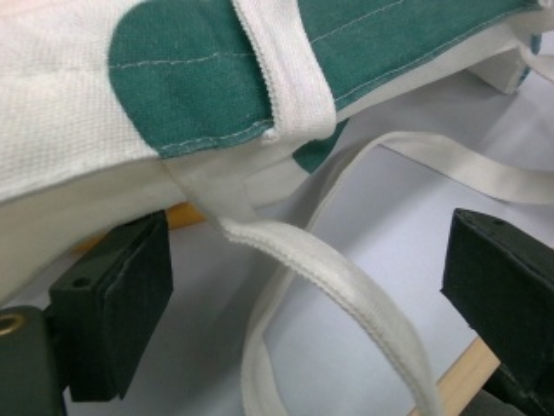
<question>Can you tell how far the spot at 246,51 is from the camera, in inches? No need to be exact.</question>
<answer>4</answer>
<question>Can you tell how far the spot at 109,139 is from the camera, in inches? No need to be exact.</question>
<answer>3</answer>
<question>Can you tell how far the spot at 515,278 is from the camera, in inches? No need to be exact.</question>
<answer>3</answer>
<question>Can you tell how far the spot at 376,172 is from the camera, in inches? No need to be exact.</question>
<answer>9</answer>
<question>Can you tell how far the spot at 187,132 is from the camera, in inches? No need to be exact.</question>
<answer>3</answer>
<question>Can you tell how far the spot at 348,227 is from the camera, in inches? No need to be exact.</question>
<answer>8</answer>
